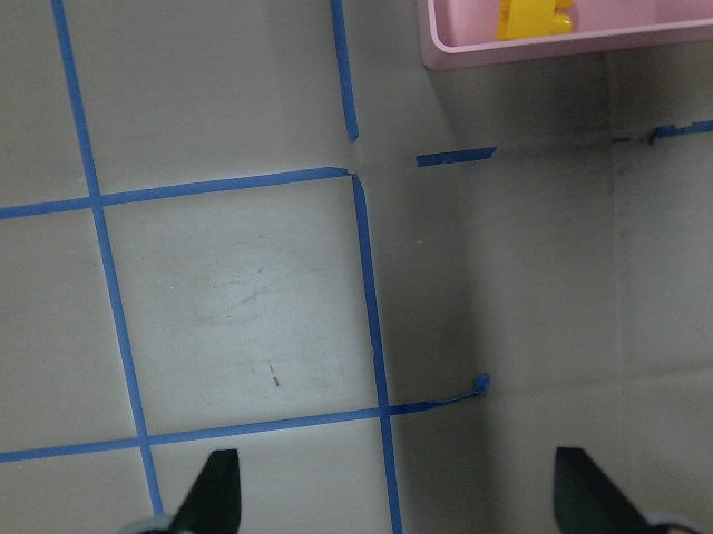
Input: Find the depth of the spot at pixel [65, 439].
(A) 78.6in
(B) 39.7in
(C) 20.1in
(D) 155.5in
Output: C
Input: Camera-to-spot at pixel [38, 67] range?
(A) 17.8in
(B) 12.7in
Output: A
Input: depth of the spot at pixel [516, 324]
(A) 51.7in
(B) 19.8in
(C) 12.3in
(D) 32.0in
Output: B
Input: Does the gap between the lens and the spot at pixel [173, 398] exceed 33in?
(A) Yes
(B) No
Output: B
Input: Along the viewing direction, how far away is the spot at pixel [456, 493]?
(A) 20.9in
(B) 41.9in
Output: A
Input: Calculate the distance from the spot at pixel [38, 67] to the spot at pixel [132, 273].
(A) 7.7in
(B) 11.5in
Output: A
